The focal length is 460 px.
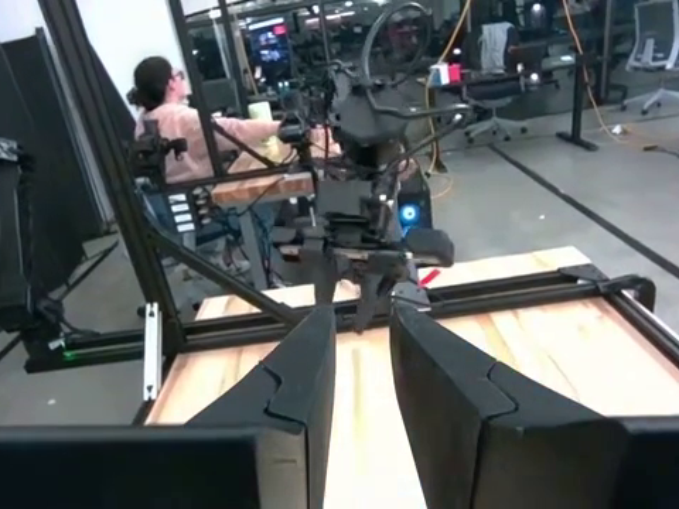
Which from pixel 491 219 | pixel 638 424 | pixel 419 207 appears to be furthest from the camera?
pixel 491 219

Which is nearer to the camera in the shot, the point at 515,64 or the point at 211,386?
the point at 211,386

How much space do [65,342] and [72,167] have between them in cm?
335.9

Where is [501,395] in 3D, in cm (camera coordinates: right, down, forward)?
(2.3, 2.0, 6.5)

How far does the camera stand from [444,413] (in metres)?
0.07

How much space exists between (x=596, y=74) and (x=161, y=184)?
4889mm

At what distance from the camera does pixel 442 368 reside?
0.07 meters

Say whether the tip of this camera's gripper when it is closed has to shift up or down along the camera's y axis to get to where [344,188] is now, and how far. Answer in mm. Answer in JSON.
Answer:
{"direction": "up", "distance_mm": 80}

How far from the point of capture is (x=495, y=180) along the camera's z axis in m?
3.88

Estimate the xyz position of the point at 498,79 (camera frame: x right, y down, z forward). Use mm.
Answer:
(1471, -1617, 4255)

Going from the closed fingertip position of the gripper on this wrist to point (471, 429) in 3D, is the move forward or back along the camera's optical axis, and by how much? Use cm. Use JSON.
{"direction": "back", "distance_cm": 4.5}

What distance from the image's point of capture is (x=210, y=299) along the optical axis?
950 millimetres

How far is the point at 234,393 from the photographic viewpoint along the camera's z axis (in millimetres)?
65

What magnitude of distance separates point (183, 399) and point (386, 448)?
322mm

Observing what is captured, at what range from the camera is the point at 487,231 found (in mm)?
3032

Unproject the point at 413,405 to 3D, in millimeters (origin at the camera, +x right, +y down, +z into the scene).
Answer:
(14, 29, 89)

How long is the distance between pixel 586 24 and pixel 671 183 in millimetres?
2213

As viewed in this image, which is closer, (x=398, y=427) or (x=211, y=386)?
(x=398, y=427)

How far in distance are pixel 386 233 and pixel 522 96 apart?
205.75 inches

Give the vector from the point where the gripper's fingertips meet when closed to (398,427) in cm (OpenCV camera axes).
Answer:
(6.6, 19.9, 46.8)

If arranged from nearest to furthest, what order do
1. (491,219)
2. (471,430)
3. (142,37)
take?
(471,430), (491,219), (142,37)

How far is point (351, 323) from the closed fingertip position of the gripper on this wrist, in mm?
675

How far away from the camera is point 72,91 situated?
2.001ft

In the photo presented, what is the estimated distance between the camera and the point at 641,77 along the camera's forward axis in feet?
16.34

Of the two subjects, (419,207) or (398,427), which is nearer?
(398,427)

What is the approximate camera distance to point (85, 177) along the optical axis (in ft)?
12.04

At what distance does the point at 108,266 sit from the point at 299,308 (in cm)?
310.6
